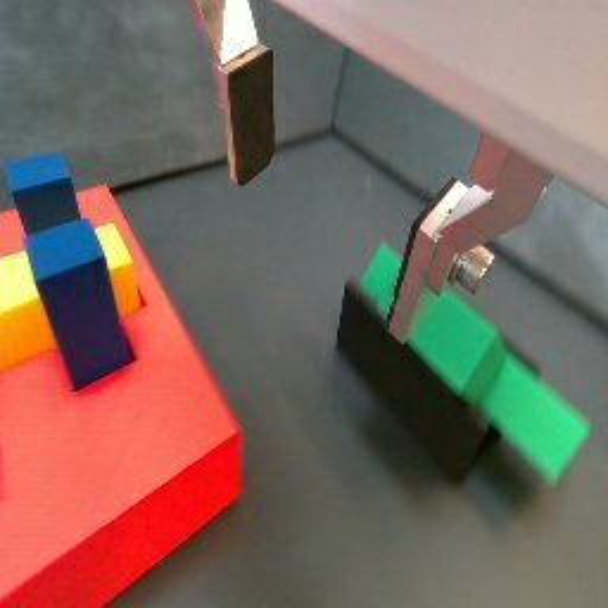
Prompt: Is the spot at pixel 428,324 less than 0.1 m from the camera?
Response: Nope

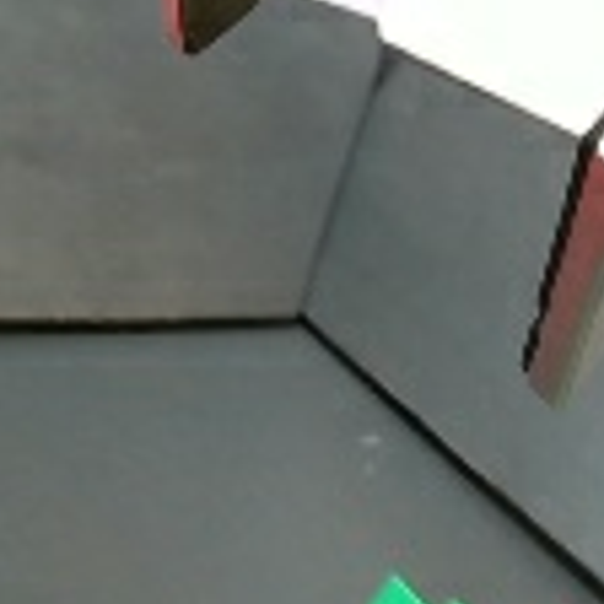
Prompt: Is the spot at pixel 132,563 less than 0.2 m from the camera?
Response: Nope

